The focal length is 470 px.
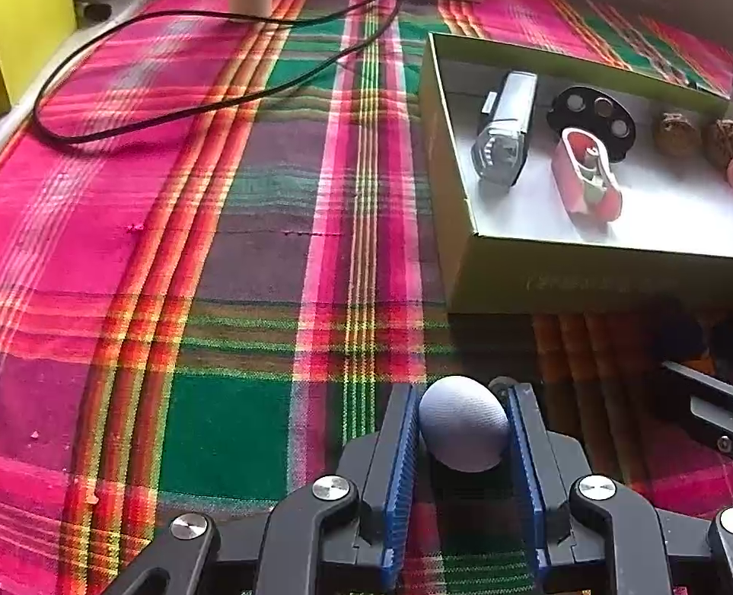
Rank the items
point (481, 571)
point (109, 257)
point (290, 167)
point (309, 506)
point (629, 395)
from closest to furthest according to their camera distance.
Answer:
point (309, 506) → point (481, 571) → point (629, 395) → point (109, 257) → point (290, 167)

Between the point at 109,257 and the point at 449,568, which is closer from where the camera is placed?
the point at 449,568

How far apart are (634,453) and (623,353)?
36mm

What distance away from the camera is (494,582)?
10.0 centimetres

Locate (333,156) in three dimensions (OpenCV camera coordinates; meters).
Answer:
(-0.015, -0.060, 0.196)

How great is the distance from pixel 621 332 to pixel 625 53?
32.0cm

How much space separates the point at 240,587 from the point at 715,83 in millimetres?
516

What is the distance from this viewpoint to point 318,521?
7.4 cm

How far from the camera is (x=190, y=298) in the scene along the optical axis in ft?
0.48

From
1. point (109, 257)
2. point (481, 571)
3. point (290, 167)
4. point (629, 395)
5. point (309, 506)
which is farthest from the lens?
point (290, 167)

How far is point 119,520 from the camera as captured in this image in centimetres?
10.5

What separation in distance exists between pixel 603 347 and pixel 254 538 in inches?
4.86

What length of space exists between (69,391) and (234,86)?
0.17 meters

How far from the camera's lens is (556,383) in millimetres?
135

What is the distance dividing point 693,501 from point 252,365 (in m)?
0.14

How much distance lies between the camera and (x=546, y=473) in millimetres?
79

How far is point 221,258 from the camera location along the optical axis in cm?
15.9

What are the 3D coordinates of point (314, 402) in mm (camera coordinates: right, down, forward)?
(-15, 29, 130)

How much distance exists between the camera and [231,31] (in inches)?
10.77

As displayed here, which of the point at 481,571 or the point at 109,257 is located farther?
the point at 109,257

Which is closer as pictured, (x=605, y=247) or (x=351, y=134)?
(x=605, y=247)

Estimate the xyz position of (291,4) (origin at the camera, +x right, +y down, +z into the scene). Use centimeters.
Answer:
(-7.0, -22.6, 31.5)

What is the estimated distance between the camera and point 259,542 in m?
0.07
